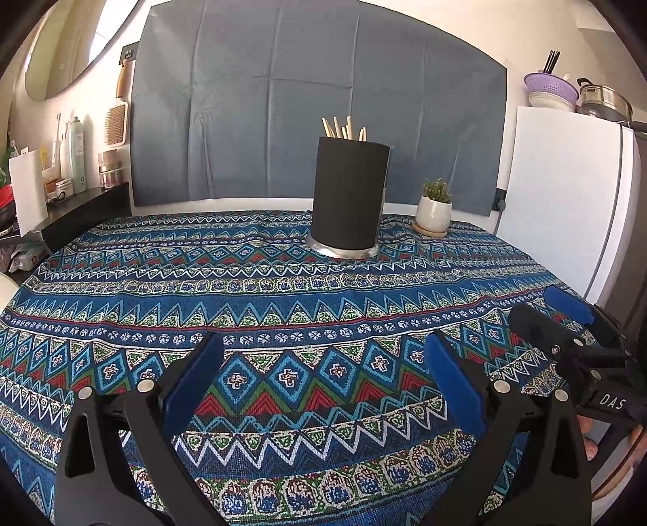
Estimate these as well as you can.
The coarse patterned tablecloth located at (283, 291) lies at roughly 26cm from the camera.
The matt black holder located at (348, 198) lies at roughly 32cm from the camera.
The glossy white ceramic pot located at (434, 213) lies at roughly 47cm from the camera.
The surface at (225, 190) lies at roughly 58cm from the camera.
The surface at (461, 155) lies at roughly 65cm from the camera.
The surface at (239, 437) lies at roughly 12cm from the camera.
